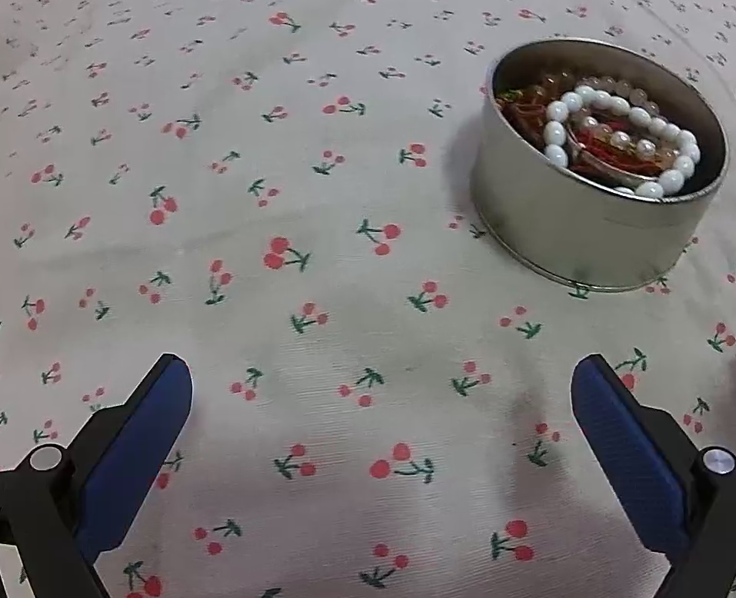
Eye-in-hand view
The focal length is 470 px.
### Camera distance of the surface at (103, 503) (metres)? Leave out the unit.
0.071

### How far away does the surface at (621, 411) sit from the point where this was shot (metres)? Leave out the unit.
0.089

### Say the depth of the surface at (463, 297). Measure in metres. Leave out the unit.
0.158

